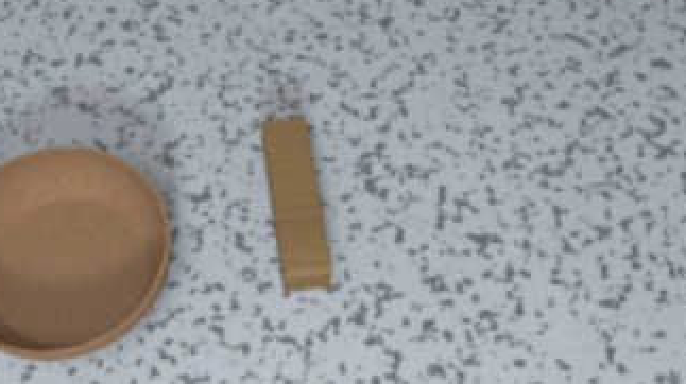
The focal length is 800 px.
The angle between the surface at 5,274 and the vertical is 90°.
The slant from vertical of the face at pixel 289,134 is 90°.
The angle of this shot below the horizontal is 61°.
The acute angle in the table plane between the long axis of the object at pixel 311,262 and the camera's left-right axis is 80°.
